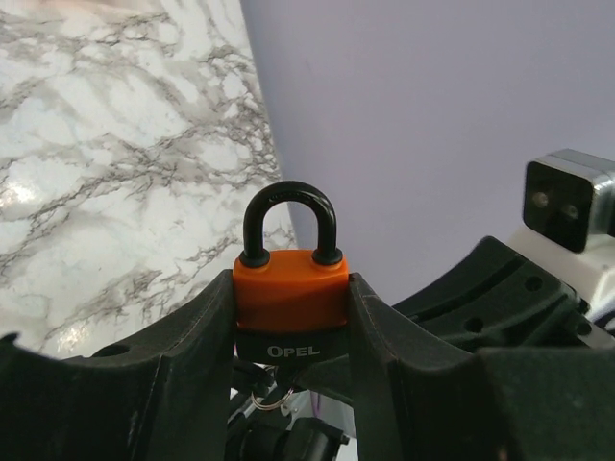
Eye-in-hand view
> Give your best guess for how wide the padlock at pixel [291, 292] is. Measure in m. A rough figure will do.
0.04 meters.
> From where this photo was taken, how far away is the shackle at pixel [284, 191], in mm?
125 millimeters.
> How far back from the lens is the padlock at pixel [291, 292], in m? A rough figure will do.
0.13 meters.
